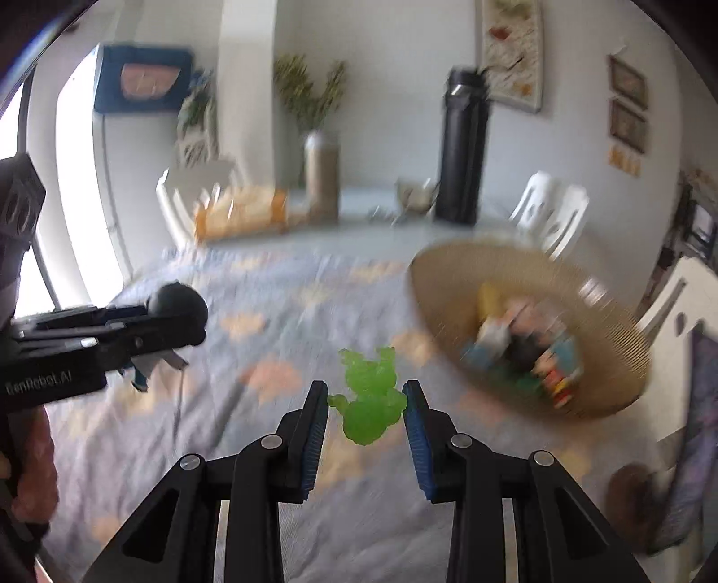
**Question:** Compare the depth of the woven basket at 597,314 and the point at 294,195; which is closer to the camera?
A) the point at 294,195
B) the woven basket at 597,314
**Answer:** B

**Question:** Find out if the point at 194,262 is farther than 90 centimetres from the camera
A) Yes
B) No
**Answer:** B

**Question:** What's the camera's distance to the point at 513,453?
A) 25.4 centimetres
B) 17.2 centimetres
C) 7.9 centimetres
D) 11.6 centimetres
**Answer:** B

